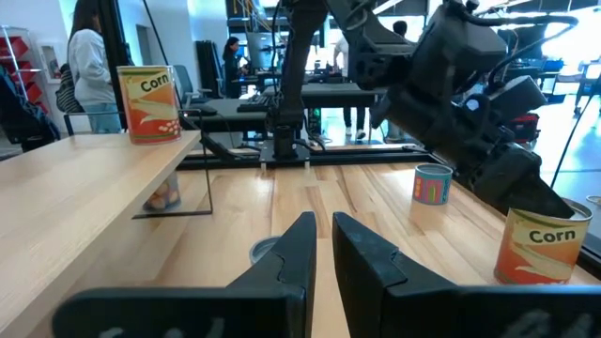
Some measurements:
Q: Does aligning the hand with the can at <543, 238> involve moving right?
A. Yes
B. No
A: A. Yes
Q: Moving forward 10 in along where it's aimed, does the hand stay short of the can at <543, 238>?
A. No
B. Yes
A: A. No
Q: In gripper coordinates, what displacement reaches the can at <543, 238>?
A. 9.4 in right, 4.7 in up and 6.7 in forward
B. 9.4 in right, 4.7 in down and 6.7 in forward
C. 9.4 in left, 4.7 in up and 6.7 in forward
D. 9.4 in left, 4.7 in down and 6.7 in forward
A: B. 9.4 in right, 4.7 in down and 6.7 in forward
